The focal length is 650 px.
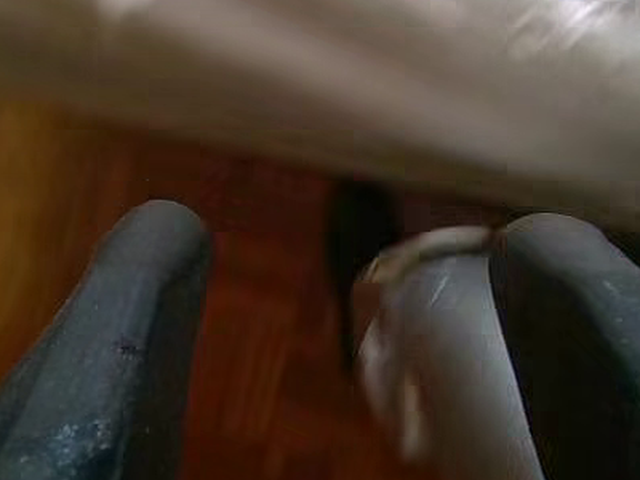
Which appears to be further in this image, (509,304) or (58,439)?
(509,304)

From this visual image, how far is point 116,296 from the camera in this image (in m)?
0.07

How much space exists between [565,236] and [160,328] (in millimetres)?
57

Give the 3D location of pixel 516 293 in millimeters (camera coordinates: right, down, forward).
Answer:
(28, 8, 96)

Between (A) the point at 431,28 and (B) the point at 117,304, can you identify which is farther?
(A) the point at 431,28

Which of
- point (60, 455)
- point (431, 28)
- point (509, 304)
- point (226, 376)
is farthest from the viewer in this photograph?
point (226, 376)

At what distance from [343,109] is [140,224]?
0.18m

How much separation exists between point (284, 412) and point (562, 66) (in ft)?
1.91

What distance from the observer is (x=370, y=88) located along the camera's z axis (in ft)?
0.81

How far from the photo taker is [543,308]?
0.09 meters

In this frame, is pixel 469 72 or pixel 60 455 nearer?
pixel 60 455

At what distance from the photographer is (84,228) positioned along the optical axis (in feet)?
2.41

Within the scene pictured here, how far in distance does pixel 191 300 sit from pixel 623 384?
0.176 ft

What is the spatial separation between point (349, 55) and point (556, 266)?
0.17 metres

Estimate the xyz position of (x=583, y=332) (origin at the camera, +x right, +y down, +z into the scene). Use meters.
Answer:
(0.029, 0.010, 0.073)

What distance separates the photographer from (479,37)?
229 mm

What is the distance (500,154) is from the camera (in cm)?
26.0

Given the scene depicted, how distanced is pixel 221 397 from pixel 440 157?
54.2cm

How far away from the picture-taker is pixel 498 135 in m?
0.25

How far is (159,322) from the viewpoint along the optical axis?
0.07 meters

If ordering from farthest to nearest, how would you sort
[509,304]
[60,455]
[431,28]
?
[431,28] > [509,304] > [60,455]

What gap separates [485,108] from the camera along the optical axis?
0.805 ft

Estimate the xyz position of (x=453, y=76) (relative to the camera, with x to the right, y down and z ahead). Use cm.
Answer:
(4.9, -6.1, 23.9)
